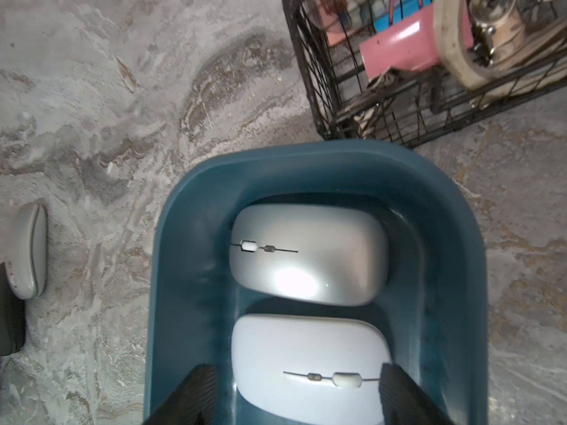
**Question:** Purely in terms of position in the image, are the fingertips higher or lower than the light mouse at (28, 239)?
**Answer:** lower

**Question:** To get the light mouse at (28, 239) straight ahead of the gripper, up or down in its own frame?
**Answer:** down

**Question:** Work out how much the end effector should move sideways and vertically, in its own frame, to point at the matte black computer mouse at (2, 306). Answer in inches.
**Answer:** left by 14.3 in and down by 5.2 in

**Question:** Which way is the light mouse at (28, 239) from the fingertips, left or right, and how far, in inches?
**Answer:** left by 12.5 in

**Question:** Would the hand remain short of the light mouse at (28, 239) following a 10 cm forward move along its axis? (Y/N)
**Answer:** Y

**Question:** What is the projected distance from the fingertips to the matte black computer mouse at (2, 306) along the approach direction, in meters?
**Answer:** 0.179 m

